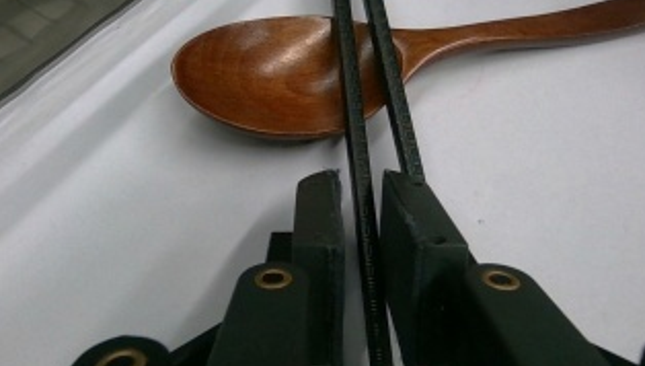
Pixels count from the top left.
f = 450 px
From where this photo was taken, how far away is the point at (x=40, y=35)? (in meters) 0.122 m
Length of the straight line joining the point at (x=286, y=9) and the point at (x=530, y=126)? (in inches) 3.6 in
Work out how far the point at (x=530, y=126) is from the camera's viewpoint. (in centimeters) 14.0 cm
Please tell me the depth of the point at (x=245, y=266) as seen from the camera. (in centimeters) 11.0 cm
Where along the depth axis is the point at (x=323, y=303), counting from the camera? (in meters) 0.074 m
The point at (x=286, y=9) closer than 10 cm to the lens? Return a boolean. False
